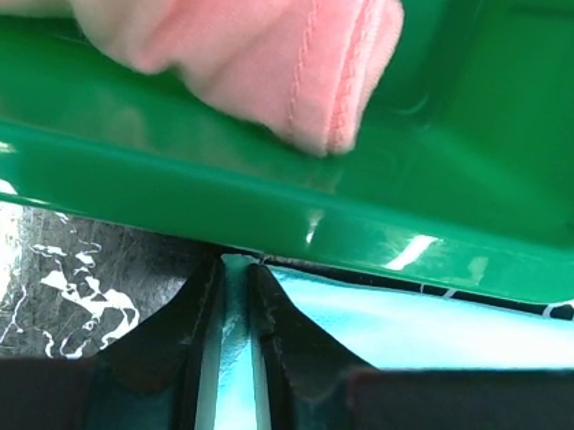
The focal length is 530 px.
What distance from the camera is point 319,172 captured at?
0.089 metres

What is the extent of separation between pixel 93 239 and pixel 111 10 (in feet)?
0.227

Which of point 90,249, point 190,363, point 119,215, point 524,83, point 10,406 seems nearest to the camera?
point 10,406

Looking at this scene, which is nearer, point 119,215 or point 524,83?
point 119,215

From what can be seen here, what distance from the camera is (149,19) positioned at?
0.089m

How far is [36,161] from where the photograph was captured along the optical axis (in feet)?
0.220

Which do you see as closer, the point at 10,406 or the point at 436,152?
the point at 10,406

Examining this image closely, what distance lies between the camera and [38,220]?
0.133 meters

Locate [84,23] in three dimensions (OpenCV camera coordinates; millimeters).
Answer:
(-37, -35, 93)

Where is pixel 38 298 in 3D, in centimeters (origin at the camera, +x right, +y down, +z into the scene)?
(-6.9, 2.3, 14.2)

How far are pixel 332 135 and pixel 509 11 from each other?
0.067m

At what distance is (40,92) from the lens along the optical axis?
0.080 meters

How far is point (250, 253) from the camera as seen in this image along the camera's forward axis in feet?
0.493

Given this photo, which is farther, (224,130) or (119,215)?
(224,130)

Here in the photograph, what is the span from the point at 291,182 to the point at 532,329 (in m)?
0.138

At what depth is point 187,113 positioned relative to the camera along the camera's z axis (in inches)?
3.78

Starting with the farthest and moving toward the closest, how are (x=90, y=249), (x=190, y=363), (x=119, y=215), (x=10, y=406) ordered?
(x=90, y=249) → (x=190, y=363) → (x=119, y=215) → (x=10, y=406)

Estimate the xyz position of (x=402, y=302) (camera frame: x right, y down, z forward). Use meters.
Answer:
(0.035, 0.026, 0.165)

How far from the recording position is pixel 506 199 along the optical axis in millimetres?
110

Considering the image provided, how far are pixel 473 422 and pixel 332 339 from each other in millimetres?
61

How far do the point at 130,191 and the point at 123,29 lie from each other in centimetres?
3.7

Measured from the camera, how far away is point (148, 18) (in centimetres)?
8.9

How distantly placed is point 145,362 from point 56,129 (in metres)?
0.037
